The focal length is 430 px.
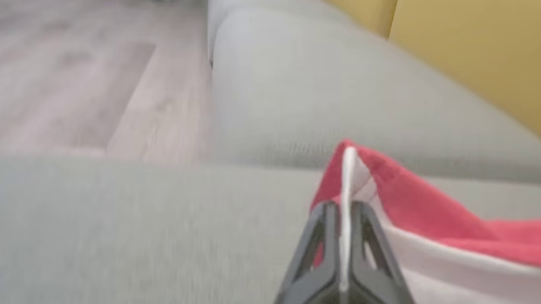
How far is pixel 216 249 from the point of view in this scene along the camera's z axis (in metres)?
0.268

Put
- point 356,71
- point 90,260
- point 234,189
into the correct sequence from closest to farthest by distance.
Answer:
point 90,260 → point 234,189 → point 356,71

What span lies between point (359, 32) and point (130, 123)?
2.451ft

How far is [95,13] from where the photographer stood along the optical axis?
8.667 ft

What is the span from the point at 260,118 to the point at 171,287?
40.6 cm

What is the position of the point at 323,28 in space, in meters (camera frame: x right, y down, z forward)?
(0.152, -0.345, 1.207)

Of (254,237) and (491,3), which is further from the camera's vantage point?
(491,3)

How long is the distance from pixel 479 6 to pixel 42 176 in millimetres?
1055

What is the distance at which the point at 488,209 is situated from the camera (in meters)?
0.359

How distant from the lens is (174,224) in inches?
11.43

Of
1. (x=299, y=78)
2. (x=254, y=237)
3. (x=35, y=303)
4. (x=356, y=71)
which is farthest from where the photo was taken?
(x=356, y=71)

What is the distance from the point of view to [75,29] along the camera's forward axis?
2244 millimetres

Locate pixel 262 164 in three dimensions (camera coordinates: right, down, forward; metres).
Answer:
(-0.008, 0.017, 0.570)

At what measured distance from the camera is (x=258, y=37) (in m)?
1.031

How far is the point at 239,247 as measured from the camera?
27.2cm

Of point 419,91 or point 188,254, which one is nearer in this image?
point 188,254

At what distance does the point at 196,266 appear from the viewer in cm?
25.3

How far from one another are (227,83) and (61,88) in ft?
2.907

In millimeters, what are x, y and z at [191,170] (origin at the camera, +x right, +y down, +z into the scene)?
(-64, 16, 372)

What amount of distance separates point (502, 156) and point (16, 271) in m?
0.620

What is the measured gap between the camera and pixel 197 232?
28.5 cm

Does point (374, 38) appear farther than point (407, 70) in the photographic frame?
Yes

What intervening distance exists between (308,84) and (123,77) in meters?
1.168
